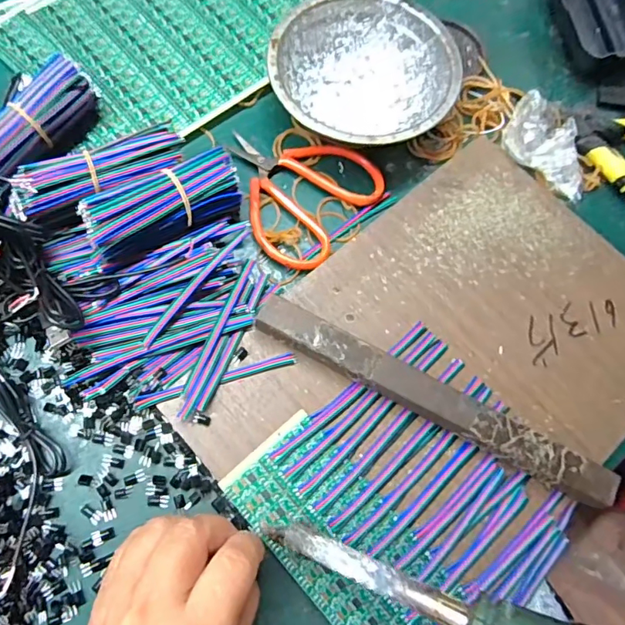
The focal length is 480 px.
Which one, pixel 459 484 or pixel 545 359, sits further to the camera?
pixel 545 359

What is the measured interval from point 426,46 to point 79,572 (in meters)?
0.408

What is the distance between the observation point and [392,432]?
292 mm

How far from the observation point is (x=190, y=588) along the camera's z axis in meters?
0.203

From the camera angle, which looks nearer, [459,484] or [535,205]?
[459,484]

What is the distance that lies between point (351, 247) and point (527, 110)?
0.513 ft

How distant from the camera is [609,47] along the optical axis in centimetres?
43.2

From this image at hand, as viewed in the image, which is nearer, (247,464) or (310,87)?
(247,464)

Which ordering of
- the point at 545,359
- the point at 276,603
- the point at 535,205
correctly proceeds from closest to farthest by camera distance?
the point at 276,603 → the point at 545,359 → the point at 535,205

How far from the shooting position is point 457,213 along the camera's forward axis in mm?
354

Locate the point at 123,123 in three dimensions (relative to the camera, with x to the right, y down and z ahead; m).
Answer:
(-0.136, -0.134, 0.337)

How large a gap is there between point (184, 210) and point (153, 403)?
11.9 centimetres

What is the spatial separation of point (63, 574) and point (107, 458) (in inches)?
2.50

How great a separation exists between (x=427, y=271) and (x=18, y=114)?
11.17 inches

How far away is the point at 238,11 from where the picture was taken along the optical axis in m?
0.384

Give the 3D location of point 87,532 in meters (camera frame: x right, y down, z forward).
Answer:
(-0.125, 0.122, 0.250)

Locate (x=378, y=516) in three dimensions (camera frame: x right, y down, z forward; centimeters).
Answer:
(3.5, 11.5, 27.4)

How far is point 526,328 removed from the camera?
33.3 centimetres

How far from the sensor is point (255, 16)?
0.385 metres

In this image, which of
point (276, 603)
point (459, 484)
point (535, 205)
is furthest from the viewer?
point (535, 205)

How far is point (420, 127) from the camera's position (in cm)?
33.2

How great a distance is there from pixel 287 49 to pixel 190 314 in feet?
0.673

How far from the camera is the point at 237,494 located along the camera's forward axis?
0.864ft
